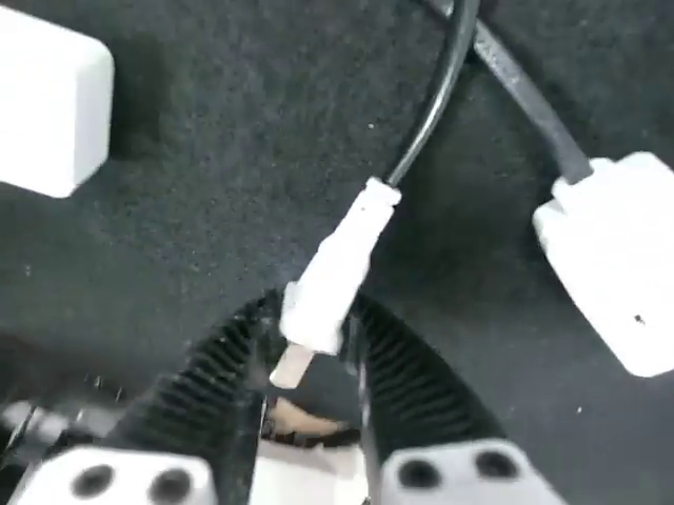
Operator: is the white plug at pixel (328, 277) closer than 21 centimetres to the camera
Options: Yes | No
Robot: Yes
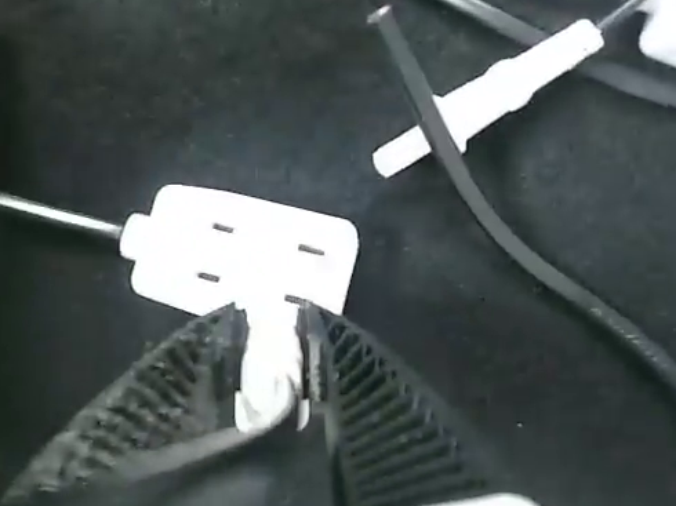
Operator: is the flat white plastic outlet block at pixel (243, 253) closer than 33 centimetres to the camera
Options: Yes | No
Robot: Yes
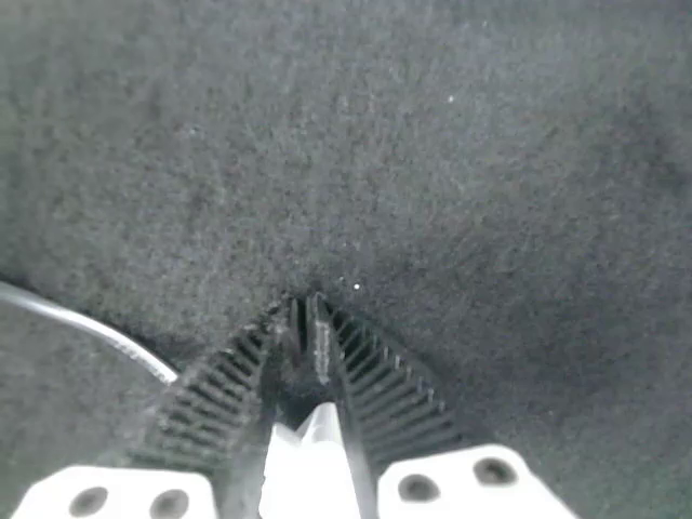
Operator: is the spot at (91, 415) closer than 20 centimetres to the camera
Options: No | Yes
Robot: Yes
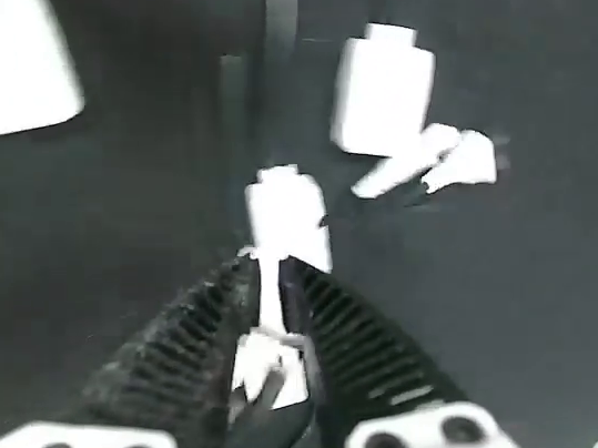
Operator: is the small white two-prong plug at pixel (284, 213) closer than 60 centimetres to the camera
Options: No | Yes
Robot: Yes
